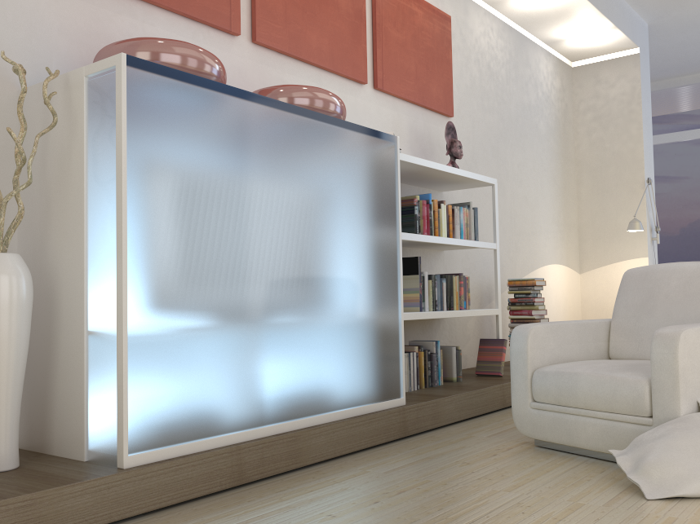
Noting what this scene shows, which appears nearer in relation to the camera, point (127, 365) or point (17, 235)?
point (127, 365)

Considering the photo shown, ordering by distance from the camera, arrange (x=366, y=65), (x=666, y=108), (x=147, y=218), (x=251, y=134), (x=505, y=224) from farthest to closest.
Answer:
(x=666, y=108), (x=505, y=224), (x=366, y=65), (x=251, y=134), (x=147, y=218)

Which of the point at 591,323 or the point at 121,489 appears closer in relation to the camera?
the point at 121,489

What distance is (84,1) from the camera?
3.14m

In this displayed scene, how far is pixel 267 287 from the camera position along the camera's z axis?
9.72ft

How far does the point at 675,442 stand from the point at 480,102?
3972 mm

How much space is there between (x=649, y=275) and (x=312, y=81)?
2185 millimetres

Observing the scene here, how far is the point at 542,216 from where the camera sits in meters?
6.92

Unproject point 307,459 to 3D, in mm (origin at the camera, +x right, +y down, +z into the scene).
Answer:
(-180, 833, 3055)

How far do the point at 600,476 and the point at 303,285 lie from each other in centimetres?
143

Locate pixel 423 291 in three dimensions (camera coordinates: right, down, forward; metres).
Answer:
(0.45, 0.18, 4.44)

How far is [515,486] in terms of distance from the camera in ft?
8.76

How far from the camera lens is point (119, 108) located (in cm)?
247

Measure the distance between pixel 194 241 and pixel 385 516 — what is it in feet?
3.88

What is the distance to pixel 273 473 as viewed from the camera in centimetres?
289

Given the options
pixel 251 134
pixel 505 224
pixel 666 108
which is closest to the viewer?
pixel 251 134

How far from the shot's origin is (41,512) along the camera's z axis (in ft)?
7.02

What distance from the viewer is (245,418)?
283cm

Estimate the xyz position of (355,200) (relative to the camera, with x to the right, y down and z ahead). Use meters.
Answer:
(0.03, -0.30, 3.46)

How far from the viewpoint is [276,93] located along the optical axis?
3.39 m

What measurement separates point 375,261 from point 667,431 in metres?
1.53

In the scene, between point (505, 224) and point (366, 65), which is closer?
point (366, 65)

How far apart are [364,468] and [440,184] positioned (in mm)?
2570
